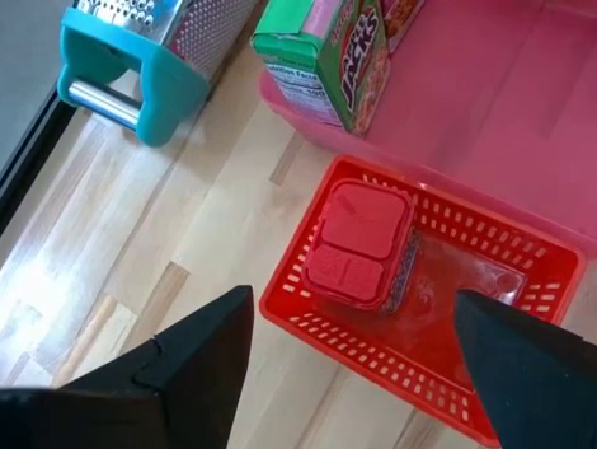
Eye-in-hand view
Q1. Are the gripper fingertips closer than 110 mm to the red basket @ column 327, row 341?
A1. Nope.

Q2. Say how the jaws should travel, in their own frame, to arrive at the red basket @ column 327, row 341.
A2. 5 mm to the left, 88 mm down, 111 mm forward.

